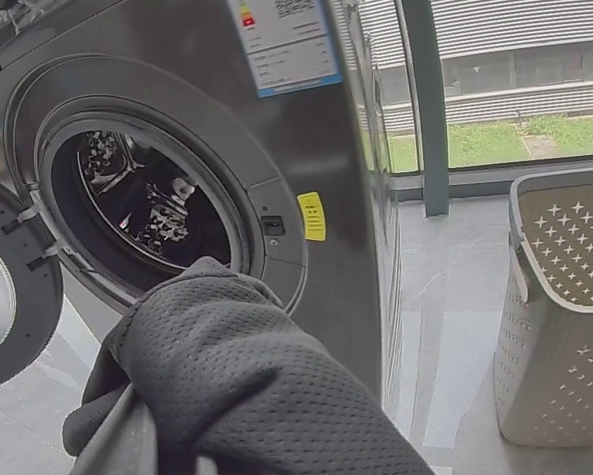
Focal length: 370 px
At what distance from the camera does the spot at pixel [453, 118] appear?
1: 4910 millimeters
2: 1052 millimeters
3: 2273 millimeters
2: 1052 millimeters

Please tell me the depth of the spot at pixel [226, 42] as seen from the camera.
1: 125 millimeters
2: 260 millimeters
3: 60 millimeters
2: 260 millimeters

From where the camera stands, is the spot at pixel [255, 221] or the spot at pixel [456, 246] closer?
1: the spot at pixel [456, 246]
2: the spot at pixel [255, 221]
2: the spot at pixel [255, 221]

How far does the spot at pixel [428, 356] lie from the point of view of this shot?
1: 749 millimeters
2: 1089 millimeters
1: 749 millimeters

